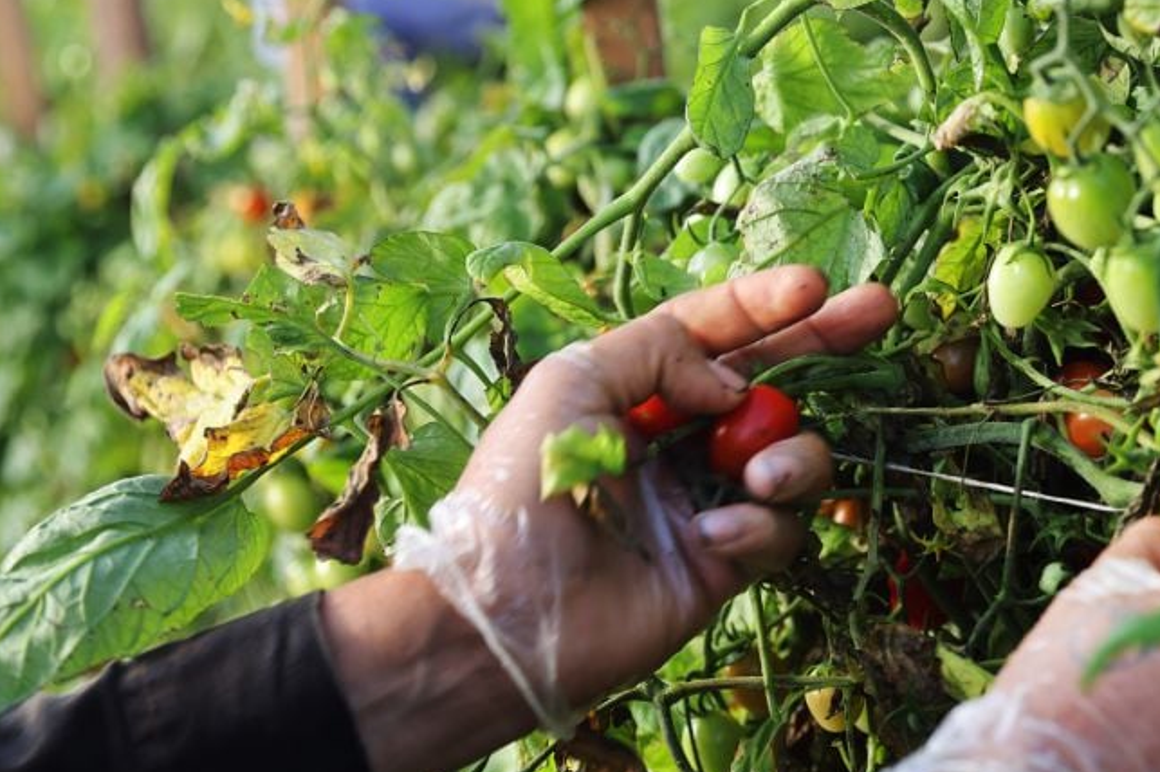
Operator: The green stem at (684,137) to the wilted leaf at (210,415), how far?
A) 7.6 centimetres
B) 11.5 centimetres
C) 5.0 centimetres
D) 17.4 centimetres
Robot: D)
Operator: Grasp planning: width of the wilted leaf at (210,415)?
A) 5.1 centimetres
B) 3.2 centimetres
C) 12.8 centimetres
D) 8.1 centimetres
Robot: A)
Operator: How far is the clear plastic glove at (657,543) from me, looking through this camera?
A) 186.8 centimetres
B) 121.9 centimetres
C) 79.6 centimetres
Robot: C)
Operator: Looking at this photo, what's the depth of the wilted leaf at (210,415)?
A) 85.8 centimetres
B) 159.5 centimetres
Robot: A)
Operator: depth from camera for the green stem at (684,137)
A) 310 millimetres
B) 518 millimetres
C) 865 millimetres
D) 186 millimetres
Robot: C)
